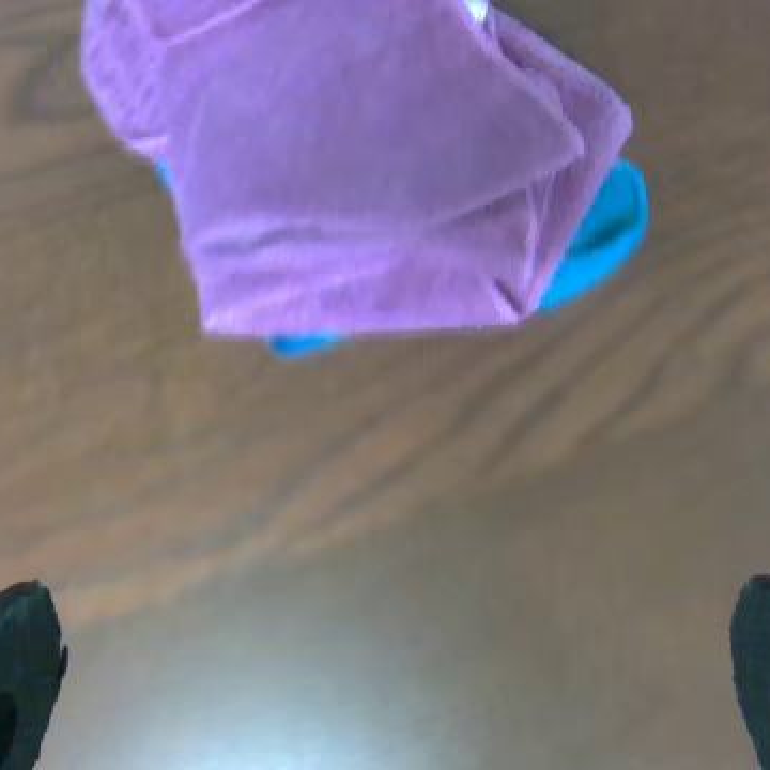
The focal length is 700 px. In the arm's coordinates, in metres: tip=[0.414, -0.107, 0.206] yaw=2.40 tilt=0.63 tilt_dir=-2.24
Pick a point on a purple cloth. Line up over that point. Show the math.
Purple cloth: pixel (381, 137)
Going straight down, the gripper lands at: (410, 557)
Offset right in the picture ≈ -0.011 m
Offset up in the picture ≈ 0.163 m
Picture right, in the arm's axes = (cos(yaw), sin(yaw)) = (cos(2.40), sin(2.40)) = (-0.737, 0.675)
Picture up, in the arm's axes = (-sin(yaw), cos(yaw)) = (-0.675, -0.737)
Move = offset right · picture right + offset up · picture up = -0.011 · (-0.737, 0.675) + 0.163 · (-0.675, -0.737) = (-0.102, -0.128) m
New position = tip + move = (0.414, -0.107) + (-0.102, -0.128) = (0.312, -0.235) m
Distance to move = √((-0.102)² + (-0.128)²) = 0.164 m
Already lined up (within 0.02 m)? 0.164 ≥ 0.02, so no
